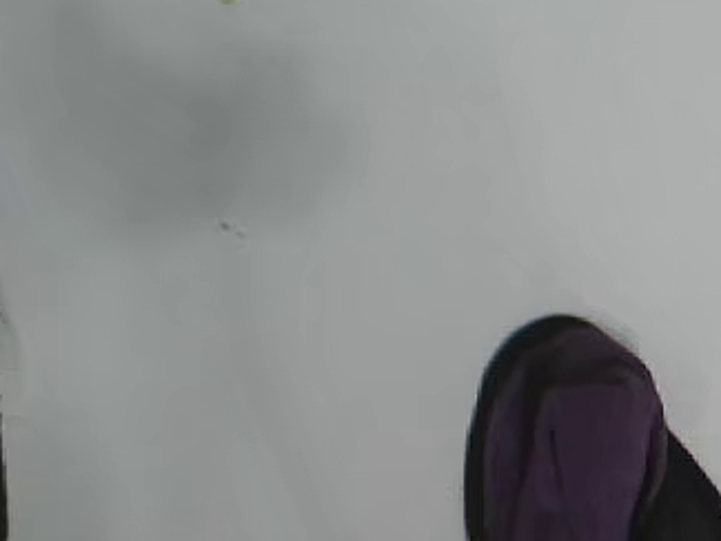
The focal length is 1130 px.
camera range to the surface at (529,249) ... 442 millimetres
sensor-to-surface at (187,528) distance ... 464 millimetres
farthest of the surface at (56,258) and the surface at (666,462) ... The surface at (56,258)
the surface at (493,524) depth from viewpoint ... 433 millimetres
